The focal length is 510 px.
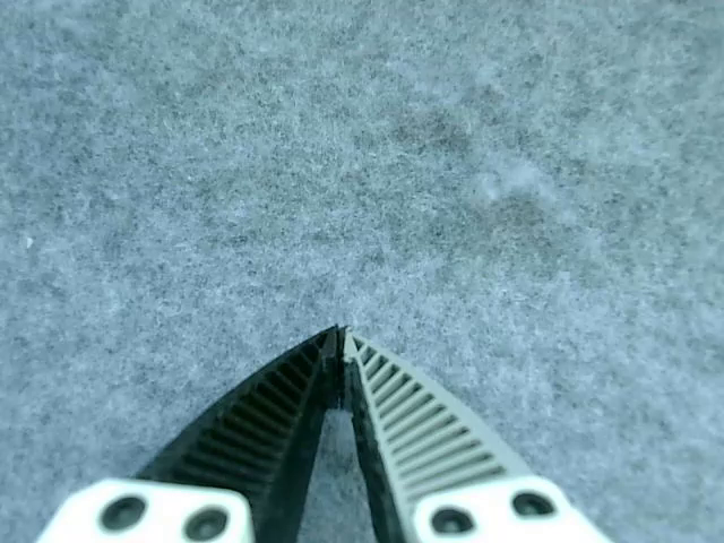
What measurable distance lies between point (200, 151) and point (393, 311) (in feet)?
0.224

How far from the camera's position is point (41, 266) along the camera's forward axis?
0.141 m

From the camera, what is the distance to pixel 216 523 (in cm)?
7.8

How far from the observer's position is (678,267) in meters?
0.129

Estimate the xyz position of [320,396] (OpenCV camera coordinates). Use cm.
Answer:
(-1.0, 2.9, 11.9)

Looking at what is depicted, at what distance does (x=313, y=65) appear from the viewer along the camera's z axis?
14.1cm

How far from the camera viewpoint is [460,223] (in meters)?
0.133

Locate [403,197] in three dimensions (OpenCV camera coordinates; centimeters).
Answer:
(1.1, -2.0, 13.5)

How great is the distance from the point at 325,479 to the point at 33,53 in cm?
14.4

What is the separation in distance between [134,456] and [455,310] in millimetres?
96

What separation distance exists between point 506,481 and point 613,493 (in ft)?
0.177

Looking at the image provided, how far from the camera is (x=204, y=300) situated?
0.136m

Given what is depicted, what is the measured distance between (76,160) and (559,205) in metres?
0.131

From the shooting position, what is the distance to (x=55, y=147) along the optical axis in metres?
0.142

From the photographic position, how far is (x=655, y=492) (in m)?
0.120

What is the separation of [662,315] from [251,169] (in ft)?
0.367

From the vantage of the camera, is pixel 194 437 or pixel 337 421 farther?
pixel 337 421

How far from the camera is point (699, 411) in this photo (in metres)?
0.122

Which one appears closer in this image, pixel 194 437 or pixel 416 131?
pixel 194 437

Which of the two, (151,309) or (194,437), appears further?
(151,309)

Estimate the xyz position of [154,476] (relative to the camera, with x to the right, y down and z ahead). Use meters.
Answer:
(-0.035, 0.034, 0.086)
